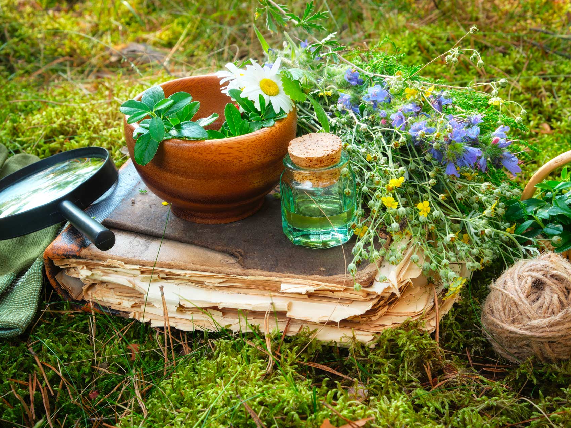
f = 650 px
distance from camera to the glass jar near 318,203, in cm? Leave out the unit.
46.7

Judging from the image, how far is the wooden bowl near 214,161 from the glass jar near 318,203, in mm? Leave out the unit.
79

